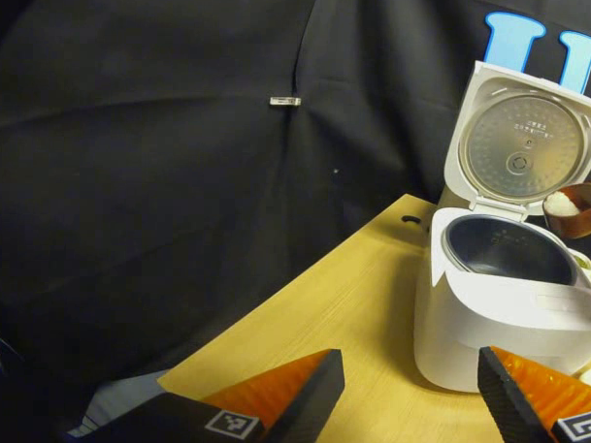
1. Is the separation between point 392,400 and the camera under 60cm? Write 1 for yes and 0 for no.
1
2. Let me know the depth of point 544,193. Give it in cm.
37.5cm.
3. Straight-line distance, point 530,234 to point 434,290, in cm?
26.8cm.
